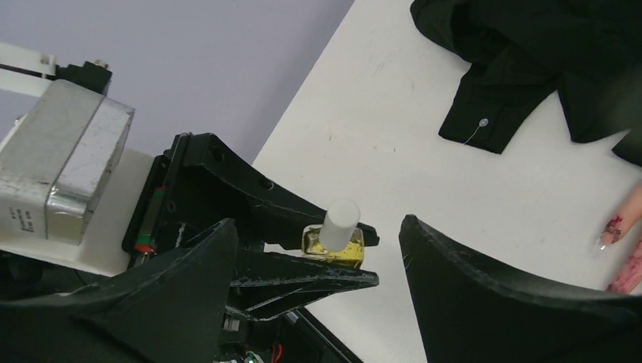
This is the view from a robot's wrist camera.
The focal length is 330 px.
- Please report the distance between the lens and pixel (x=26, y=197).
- 8.2 cm.
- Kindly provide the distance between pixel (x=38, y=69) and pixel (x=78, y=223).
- 5.0 cm.
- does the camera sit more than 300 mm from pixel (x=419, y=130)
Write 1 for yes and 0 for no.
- 1
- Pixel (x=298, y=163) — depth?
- 60.7 cm.
